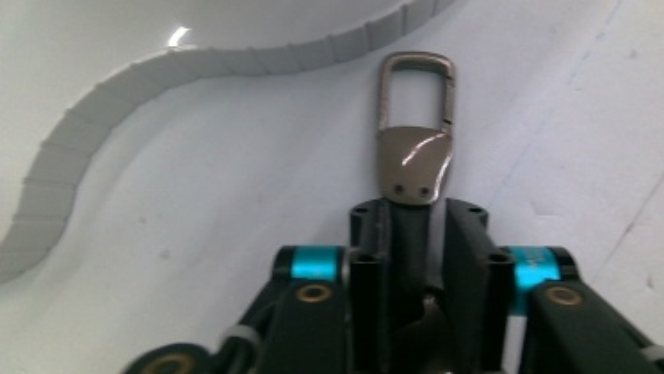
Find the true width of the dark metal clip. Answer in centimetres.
2.1 cm

